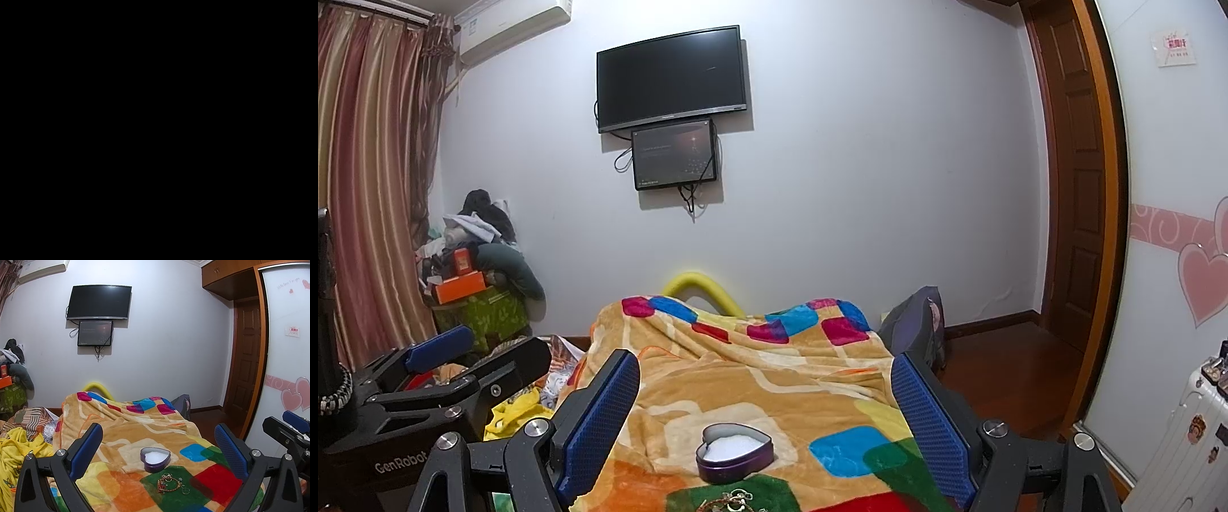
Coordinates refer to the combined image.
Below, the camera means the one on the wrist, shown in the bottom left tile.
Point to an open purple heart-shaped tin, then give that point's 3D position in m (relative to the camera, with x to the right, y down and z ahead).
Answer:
(155, 459), at (0.000, 0.236, 0.385)

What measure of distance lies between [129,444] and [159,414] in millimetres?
448

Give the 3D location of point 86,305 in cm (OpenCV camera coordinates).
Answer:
(-77.2, -88.8, 114.5)

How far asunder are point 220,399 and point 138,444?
7.188 ft

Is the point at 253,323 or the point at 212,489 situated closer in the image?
the point at 212,489

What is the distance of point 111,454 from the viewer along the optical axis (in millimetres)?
401

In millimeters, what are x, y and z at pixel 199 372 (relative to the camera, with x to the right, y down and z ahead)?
(661, -206, 1923)

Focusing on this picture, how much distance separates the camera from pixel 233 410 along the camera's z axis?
1942 mm

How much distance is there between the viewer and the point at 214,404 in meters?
2.233

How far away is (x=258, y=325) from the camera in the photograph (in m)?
1.379

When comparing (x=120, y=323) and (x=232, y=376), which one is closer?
(x=120, y=323)

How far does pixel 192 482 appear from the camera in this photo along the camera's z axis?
0.298m

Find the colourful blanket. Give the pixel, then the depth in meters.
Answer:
(136, 433), 0.531 meters

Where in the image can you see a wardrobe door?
(299, 355)

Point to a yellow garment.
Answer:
[17,455]

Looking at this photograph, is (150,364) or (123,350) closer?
(123,350)

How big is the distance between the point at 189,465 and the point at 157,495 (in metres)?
0.158

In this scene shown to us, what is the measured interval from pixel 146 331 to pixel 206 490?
1595 millimetres

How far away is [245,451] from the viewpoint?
0.067m

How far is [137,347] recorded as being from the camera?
5.070ft

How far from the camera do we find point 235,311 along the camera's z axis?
1734mm
